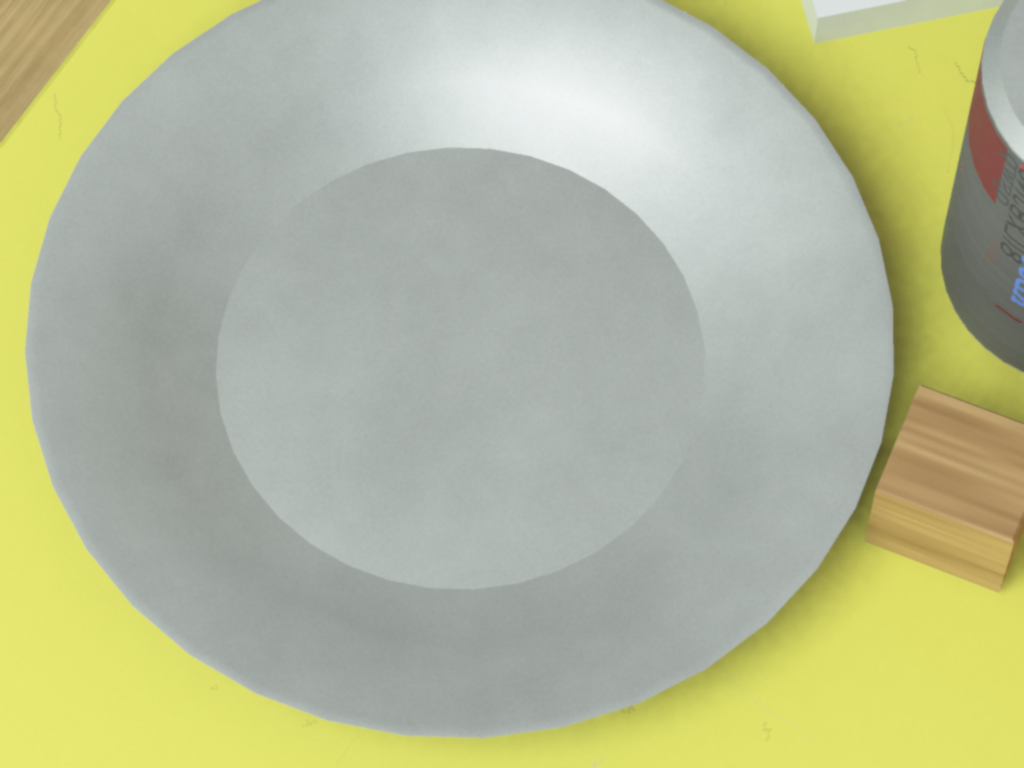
Give the depth of the plate at (x=459, y=355) relative to the camera. 106.0 cm
What depth does the camera see the block at (x=953, y=490) at? 101.1 cm
What distance separates the spot at (x=770, y=206) from the camera? 106.7 cm
How far away from the viewer does the spot at (x=422, y=309) sit? 106.6 cm
The spot at (x=652, y=29) — depth? 108.2 cm
